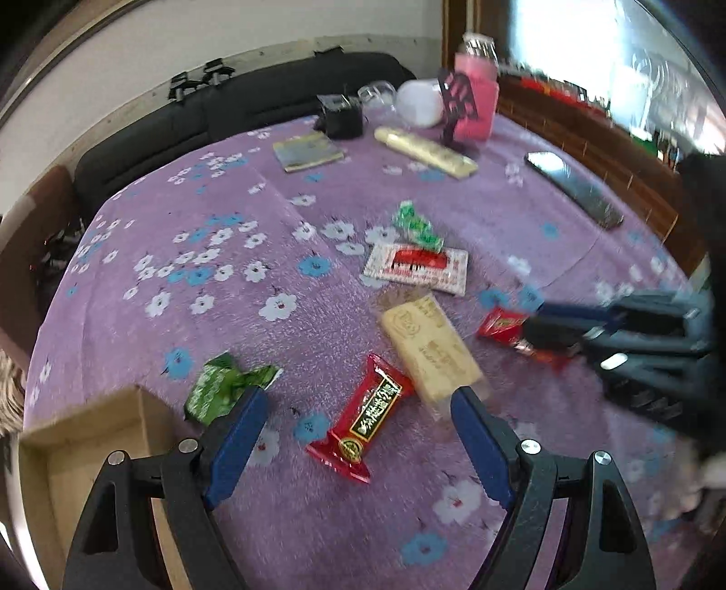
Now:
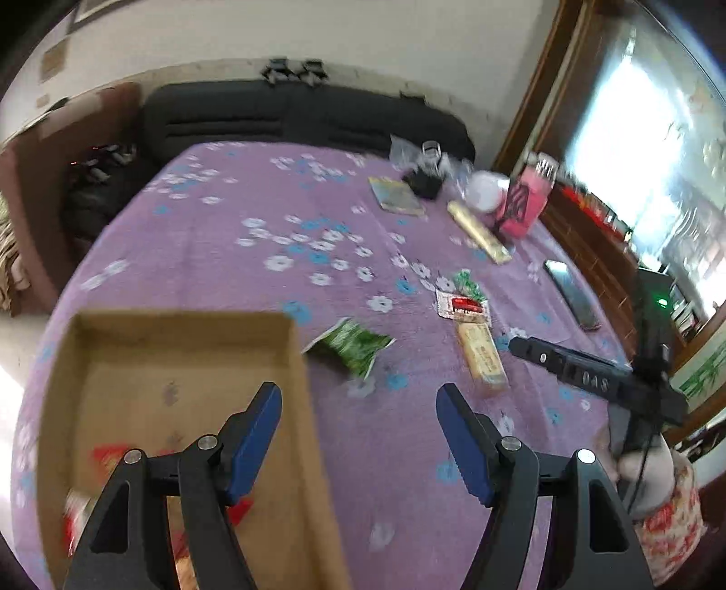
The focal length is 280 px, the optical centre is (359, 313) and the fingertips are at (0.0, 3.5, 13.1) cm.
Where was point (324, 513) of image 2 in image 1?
out of view
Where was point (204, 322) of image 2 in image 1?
[82, 417]
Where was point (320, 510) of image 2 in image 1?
out of view
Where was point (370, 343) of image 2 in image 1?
[242, 390]
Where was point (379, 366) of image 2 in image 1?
[283, 410]
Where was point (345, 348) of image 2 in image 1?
[203, 409]
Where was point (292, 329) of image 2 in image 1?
[140, 405]
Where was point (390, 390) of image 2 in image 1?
[301, 447]
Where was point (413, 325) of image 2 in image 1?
[330, 324]
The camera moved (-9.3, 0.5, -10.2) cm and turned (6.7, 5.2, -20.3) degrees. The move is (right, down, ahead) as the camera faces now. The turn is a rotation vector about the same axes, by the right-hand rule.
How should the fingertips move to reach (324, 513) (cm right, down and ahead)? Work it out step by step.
Match in image 1: out of view, so can't triangulate
Depth ≈ 12.4 cm
Right of the camera ≈ -1.9 cm
Down from the camera ≈ 11.0 cm
From the fingertips = (right, down, depth) - fingertips = (-1.9, 11.0, 12.4) - (0.0, 3.5, 13.1) = (-1.9, 7.5, -0.7) cm
Between the fingers? no
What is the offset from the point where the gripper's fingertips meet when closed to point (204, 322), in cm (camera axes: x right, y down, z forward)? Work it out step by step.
Match in image 1: (82, 417)
Lens distortion: too large to triangulate
Depth ≈ 18.4 cm
Right of the camera ≈ -11.4 cm
Down from the camera ≈ 0.7 cm
From the fingertips = (right, down, depth) - fingertips = (-11.4, 0.7, 18.4) - (0.0, 3.5, 13.1) = (-11.4, -2.8, 5.3) cm
Between the fingers? no
